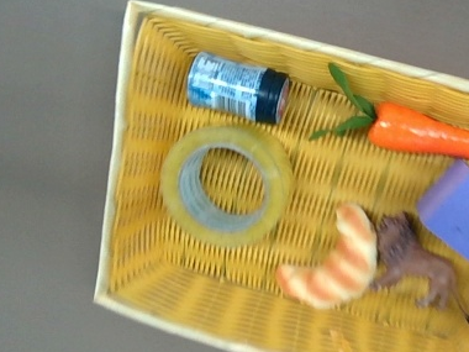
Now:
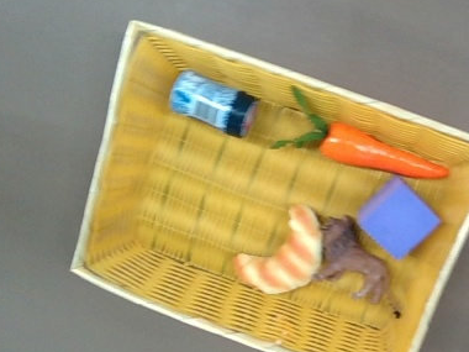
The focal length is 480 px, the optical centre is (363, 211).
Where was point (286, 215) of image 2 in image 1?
[333, 216]
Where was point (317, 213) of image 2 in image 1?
[368, 211]
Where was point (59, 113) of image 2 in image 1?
[60, 118]
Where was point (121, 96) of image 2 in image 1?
[127, 94]
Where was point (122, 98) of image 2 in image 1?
[129, 96]
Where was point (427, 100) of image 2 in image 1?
out of view
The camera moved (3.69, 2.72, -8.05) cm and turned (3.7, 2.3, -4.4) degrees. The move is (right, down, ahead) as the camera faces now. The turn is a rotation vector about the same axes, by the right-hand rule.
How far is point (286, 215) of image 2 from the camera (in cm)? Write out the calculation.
Same point in image 1: (333, 216)
Lens distortion: small
Without the rotation = (333, 216) rotated by (-3.7, -2.3, 4.4) degrees = (312, 244)
Disparity in y = 244 − 215 = 29 px
Pixels from centre = 244 − 211 = 33 px
Depth = (focal length × move down − pixels from centre × move ahead) ÷ disparity = (480 × 2.72 − 33 × (-8.05)) ÷ 29 = (1305.6 − (-265.65)) ÷ 29 = 1571.25 ÷ 29 = 54.2 cm
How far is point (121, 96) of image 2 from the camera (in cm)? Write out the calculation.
Same point in image 1: (127, 94)
Lens distortion: small
Without the rotation = (127, 94) rotated by (-3.7, -2.3, 4.4) degrees = (115, 106)
Disparity in y = 106 − 96 = 10 px
Pixels from centre = 106 − 211 = -105 px
Depth = (focal length × move down − pixels from centre × move ahead) ÷ disparity = (480 × 2.72 − (-105) × (-8.05)) ÷ 10 = (1305.6 − 845.25) ÷ 10 = 460.35 ÷ 10 = 46.0 cm
